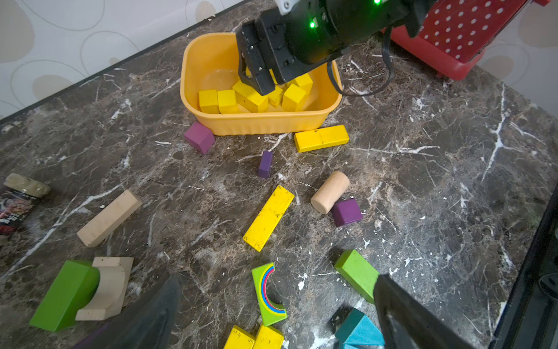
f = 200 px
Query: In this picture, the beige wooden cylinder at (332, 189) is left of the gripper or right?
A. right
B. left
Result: A. right
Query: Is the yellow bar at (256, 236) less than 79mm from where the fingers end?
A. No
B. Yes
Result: A. No
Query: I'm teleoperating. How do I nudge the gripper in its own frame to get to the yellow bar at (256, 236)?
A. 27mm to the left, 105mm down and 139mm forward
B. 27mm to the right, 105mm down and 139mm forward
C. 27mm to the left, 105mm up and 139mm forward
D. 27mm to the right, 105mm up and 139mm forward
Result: A. 27mm to the left, 105mm down and 139mm forward
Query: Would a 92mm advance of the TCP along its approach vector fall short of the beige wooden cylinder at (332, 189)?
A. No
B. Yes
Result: B. Yes
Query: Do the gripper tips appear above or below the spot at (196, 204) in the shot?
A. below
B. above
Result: A. below
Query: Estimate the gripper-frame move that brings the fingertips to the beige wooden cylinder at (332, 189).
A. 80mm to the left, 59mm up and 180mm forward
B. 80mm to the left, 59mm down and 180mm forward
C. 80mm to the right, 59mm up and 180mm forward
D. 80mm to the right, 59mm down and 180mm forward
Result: D. 80mm to the right, 59mm down and 180mm forward
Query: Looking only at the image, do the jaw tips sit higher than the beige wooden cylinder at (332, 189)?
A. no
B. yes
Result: A. no
